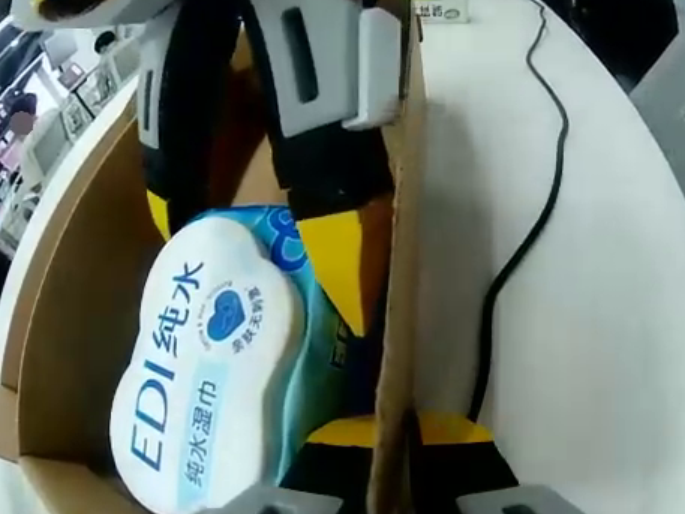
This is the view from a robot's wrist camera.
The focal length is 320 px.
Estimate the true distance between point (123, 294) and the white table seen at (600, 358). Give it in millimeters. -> The real-world distance between point (123, 294) and the white table seen at (600, 358) is approximately 232 millimetres.
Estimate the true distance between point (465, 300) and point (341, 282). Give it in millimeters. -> The real-world distance between point (465, 300) and point (341, 282) is approximately 70 millimetres.
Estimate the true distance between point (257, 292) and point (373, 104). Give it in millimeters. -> The real-world distance between point (257, 292) and point (373, 104) is approximately 60 millimetres.
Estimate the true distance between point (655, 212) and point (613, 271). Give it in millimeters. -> The real-world distance between point (655, 212) and point (613, 271) is approximately 64 millimetres.
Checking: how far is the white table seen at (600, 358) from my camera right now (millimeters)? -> The white table seen at (600, 358) appears at a camera distance of 98 millimetres.
